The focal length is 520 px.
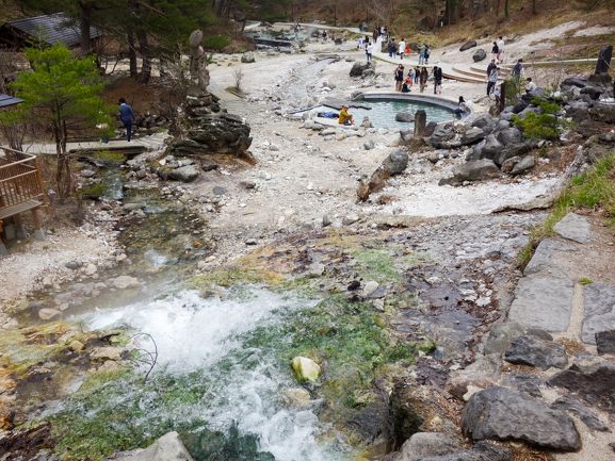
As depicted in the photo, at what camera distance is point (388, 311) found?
308 inches

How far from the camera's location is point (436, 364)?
20.6ft

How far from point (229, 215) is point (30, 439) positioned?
28.0 feet

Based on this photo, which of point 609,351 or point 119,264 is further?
point 119,264

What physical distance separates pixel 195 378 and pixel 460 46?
35.9 metres

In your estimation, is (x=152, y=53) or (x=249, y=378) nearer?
(x=249, y=378)

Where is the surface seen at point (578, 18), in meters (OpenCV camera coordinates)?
(16.83, -13.19, 32.26)

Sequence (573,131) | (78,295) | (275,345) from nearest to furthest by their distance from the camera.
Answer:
(275,345), (78,295), (573,131)

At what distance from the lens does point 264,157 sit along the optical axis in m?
18.7

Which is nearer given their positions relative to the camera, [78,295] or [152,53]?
[78,295]

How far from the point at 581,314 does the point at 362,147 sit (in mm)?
14266

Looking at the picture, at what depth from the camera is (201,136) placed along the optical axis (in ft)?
57.3

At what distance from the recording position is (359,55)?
44.1 meters

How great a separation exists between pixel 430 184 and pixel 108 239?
8.44 m

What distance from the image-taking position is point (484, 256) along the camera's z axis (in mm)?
8558

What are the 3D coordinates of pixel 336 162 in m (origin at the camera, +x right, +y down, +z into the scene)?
(0.99, -2.34, 17.73)

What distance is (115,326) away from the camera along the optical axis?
27.4 feet

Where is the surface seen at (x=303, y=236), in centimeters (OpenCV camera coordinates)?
(-10, 14, 1155)

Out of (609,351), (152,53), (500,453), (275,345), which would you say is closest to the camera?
(500,453)

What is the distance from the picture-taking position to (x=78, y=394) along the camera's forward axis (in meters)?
6.75

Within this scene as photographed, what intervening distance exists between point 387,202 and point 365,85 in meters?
21.2

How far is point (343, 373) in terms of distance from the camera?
22.2 feet

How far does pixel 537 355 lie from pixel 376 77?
101ft
